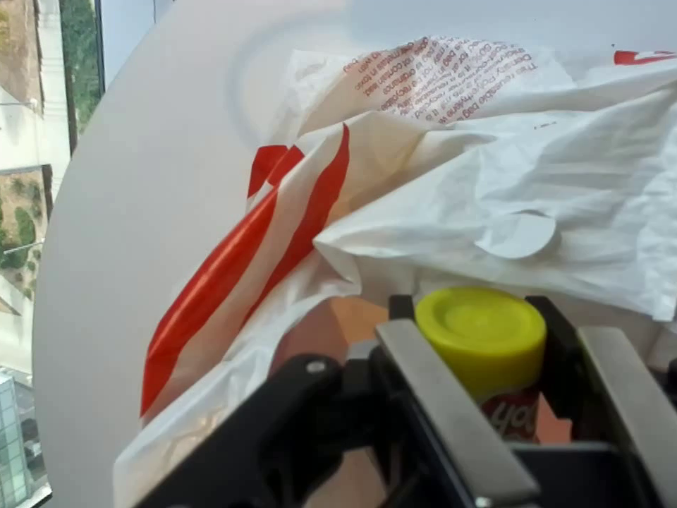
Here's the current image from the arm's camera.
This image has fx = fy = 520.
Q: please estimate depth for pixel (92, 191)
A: Roughly 40.8 centimeters
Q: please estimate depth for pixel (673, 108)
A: Roughly 15.4 centimeters
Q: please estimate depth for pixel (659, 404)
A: Roughly 9.4 centimeters
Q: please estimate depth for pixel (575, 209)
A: Roughly 15.9 centimeters
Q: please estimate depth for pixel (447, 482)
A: Roughly 7.7 centimeters
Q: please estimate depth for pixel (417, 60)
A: Roughly 24.6 centimeters
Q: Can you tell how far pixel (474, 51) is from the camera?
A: Roughly 22.9 centimeters
